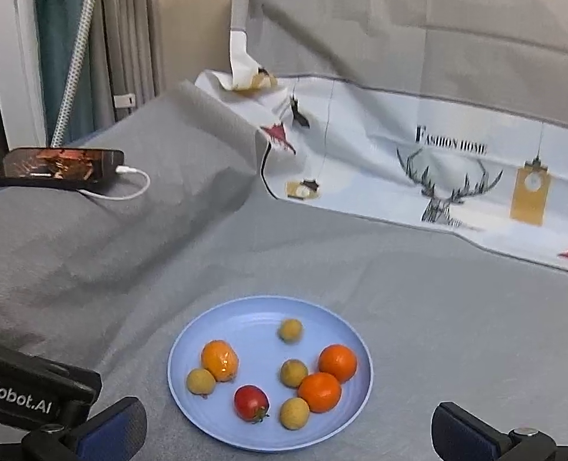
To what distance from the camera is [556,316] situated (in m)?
0.485

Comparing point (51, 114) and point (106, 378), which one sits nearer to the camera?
point (106, 378)

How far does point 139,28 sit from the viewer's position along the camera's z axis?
0.984 m

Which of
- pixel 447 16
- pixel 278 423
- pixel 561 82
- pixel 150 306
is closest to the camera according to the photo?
pixel 278 423

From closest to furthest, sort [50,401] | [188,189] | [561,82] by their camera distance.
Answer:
[50,401] < [188,189] < [561,82]

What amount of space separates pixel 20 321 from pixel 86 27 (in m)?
0.653

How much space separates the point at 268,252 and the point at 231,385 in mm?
233

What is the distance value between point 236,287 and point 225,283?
1.6cm

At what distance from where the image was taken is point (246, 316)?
46.9 cm

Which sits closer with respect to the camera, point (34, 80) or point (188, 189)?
point (188, 189)

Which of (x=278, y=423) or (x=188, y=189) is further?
(x=188, y=189)

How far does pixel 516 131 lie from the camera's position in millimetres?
642

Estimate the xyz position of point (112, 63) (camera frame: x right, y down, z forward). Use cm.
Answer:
(-39.4, -40.0, 92.3)

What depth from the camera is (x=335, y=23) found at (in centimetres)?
71.2

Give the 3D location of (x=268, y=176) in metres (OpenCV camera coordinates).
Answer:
(-0.026, -0.090, 0.723)

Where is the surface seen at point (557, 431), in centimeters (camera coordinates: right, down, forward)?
(27.3, 18.9, 34.1)

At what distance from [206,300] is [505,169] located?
524 millimetres

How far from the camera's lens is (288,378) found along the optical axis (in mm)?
389

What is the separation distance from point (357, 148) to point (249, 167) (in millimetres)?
220

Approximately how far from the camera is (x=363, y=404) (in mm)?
355

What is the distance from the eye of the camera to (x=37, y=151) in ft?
1.517

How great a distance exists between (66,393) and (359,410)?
0.897 feet

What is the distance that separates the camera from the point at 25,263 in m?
0.349
